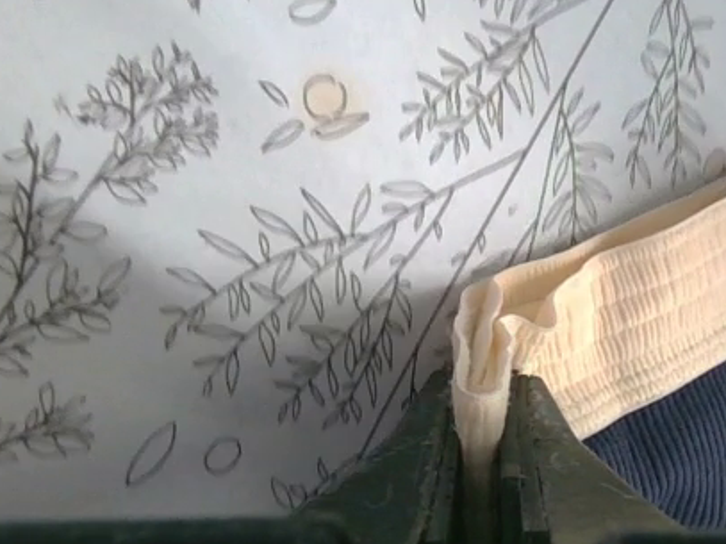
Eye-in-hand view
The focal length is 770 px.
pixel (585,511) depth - 76 mm
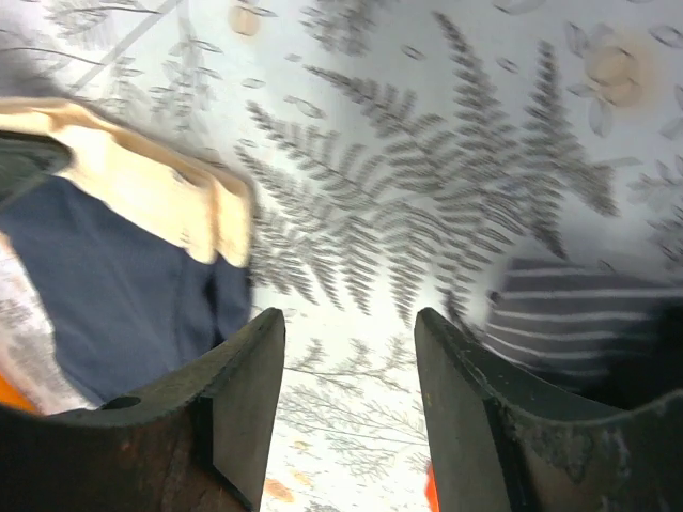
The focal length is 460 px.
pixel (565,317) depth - 130 mm
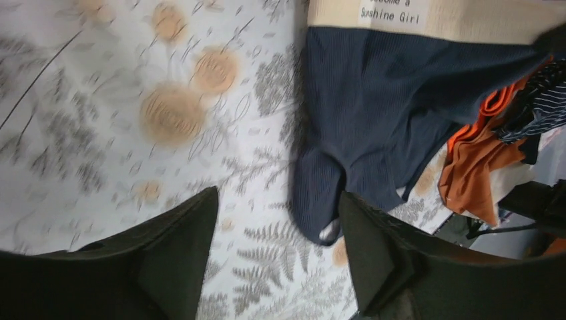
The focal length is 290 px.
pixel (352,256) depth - 127 mm
